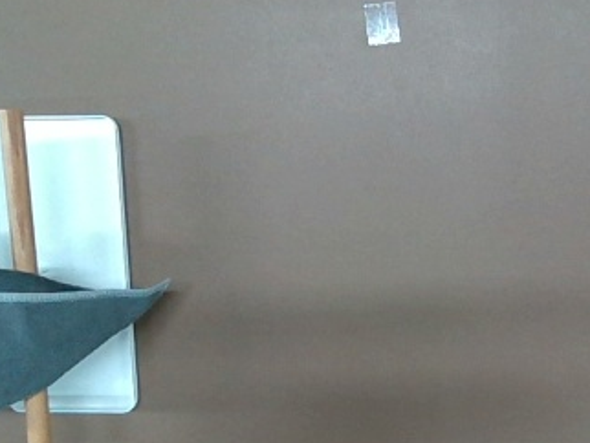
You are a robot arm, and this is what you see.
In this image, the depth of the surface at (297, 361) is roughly 577 mm.
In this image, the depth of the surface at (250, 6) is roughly 554 mm.
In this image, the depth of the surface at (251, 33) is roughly 555 mm.
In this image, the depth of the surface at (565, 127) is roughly 523 mm.
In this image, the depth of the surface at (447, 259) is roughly 548 mm.
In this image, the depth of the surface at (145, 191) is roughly 582 mm.
